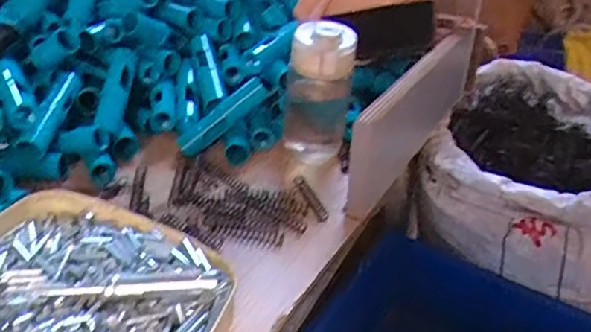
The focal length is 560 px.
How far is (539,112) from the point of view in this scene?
101.5 centimetres

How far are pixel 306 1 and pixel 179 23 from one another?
0.194 meters

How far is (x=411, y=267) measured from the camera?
0.780m

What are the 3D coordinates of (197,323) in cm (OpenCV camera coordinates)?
(-6.8, 10.9, 39.0)

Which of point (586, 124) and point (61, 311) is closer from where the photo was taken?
point (61, 311)

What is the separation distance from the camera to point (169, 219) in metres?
0.559

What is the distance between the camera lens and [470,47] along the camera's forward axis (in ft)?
2.580

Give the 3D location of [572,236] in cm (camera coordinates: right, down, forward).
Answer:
(32.4, 8.2, 66.0)

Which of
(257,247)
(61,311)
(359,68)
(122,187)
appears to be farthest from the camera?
(359,68)

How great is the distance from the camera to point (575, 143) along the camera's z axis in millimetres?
949

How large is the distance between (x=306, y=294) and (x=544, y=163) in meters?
0.595

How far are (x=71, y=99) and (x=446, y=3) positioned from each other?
21.48 inches

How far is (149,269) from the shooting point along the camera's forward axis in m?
0.432

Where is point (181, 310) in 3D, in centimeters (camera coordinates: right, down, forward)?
(-7.9, 10.0, 39.3)

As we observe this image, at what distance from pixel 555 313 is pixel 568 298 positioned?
0.076ft

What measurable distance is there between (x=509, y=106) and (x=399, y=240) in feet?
1.334

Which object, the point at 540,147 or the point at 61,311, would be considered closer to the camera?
the point at 61,311

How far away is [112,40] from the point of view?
706 mm

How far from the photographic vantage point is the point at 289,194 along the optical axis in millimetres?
599

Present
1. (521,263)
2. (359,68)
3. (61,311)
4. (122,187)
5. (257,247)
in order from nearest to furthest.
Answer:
1. (61,311)
2. (257,247)
3. (122,187)
4. (521,263)
5. (359,68)

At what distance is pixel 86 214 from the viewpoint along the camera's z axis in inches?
19.36

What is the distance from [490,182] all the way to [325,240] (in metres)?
0.253

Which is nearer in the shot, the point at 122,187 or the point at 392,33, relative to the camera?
the point at 122,187
